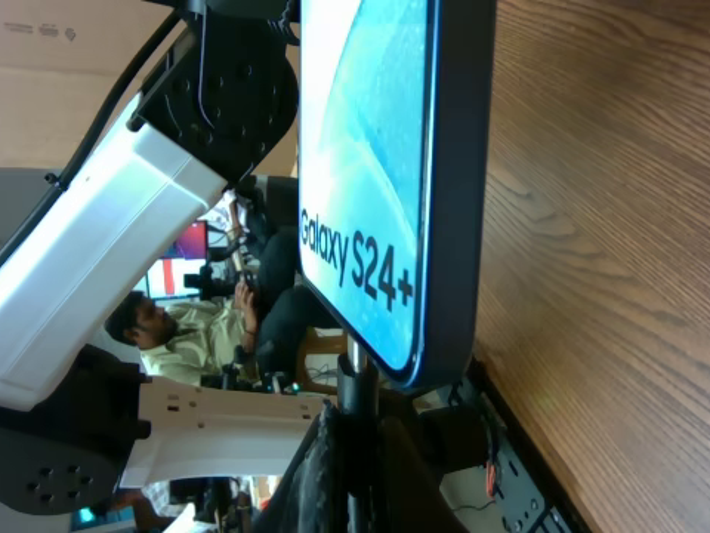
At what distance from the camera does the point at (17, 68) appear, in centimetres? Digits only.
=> 65.2
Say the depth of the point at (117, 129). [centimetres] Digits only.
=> 24.4
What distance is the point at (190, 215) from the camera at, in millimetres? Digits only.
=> 259
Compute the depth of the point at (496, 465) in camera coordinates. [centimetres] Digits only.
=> 48.1
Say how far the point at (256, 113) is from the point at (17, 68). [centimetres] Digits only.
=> 60.8
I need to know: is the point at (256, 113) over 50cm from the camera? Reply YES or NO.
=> NO
